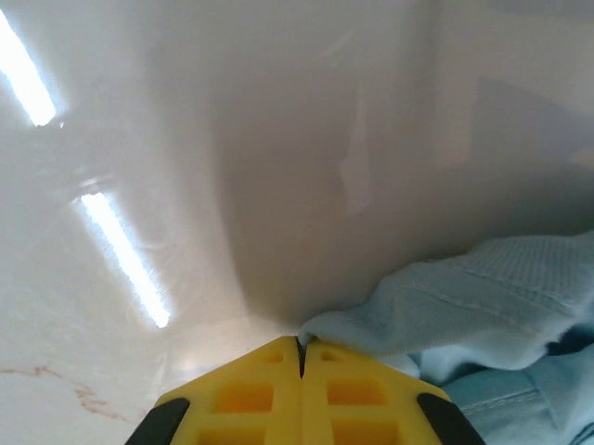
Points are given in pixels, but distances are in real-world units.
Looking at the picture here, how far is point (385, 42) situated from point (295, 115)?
0.064 feet

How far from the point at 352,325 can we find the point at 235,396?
3.1cm

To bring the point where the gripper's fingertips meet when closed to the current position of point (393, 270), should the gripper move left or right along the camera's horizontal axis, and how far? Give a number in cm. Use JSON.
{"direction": "right", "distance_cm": 2.2}

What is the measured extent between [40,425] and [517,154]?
5.81 inches

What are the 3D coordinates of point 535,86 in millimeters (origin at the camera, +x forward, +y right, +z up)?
(69, 46, 26)

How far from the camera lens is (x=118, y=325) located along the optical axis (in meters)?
0.089

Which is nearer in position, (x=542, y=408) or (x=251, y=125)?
(x=251, y=125)

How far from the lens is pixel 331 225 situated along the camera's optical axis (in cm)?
8.2

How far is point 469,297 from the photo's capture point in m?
0.079

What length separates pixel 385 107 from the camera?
0.068 meters

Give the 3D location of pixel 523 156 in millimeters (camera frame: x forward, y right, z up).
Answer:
(78, 49, 14)

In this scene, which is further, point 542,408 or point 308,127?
point 542,408

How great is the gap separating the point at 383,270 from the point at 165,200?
53 millimetres

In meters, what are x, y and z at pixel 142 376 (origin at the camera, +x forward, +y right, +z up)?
(0.102, -0.044, -0.044)

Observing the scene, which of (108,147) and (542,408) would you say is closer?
(108,147)

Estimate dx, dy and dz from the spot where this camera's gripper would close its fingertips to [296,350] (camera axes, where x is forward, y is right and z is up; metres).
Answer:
(-0.010, -0.002, 0.005)

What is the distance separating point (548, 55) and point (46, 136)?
0.296ft

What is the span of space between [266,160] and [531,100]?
53 mm

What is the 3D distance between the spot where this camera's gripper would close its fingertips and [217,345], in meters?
0.024

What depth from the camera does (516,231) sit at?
89mm

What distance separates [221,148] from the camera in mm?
68

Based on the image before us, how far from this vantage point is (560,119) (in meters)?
0.074

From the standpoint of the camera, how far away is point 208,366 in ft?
0.333

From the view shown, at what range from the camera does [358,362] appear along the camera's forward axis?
0.251 ft
